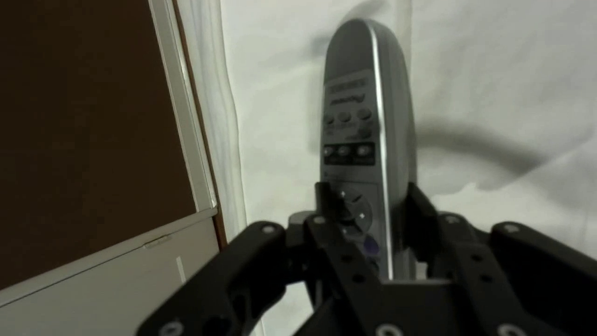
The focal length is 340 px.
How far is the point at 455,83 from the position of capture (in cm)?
16.4

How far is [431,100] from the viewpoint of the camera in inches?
6.56

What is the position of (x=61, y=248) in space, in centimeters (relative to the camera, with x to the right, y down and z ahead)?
(-88.3, 29.1, 126.4)

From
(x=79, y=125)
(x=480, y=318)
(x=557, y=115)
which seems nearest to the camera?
(x=480, y=318)

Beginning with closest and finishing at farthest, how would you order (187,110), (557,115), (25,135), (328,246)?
(328,246) < (557,115) < (25,135) < (187,110)

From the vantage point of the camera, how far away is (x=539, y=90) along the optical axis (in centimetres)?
16.2

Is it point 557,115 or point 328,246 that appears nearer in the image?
point 328,246

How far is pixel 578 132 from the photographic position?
0.166 m

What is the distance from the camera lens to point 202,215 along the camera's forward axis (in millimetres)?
1760

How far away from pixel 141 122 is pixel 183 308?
4.979 ft

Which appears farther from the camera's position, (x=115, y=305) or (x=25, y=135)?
(x=115, y=305)

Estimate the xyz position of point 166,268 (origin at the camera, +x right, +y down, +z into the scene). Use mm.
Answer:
(-638, 473, 1630)

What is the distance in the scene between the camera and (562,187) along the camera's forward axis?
0.171 metres

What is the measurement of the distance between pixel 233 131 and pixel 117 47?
1368 millimetres

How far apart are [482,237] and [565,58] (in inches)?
4.01

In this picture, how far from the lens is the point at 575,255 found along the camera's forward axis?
0.105 m

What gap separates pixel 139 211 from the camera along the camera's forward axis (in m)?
1.491

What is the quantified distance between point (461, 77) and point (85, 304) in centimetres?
162.1

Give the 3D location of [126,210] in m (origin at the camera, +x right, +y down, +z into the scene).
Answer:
(-0.735, 0.173, 1.442)

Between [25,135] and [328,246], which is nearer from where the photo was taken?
[328,246]

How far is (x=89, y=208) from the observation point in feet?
4.333

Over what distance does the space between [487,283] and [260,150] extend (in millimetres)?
149

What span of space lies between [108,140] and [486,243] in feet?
4.845
